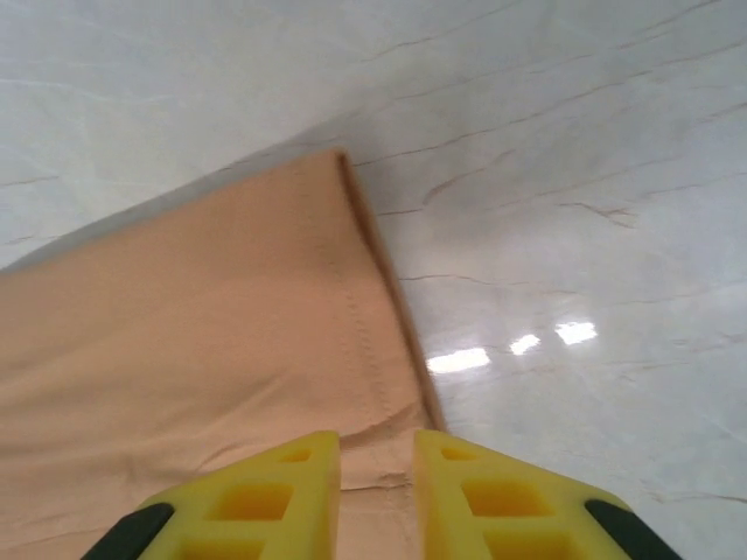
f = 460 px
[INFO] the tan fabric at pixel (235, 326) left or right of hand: left
